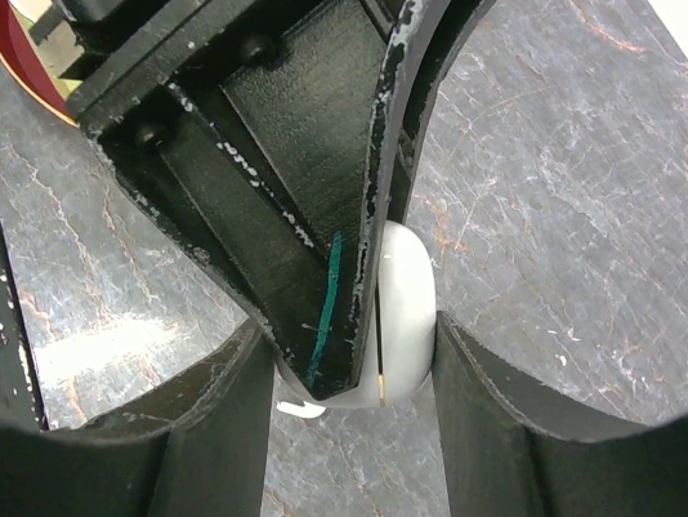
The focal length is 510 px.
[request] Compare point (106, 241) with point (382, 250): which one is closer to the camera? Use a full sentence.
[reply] Depth-wise, of point (106, 241) and point (382, 250), the nearer is point (382, 250).
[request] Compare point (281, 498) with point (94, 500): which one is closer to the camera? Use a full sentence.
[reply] Depth-wise, of point (281, 498) and point (94, 500), the nearer is point (94, 500).
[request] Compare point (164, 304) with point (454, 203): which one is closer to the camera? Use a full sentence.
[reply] Depth-wise, of point (164, 304) and point (454, 203), the nearer is point (164, 304).
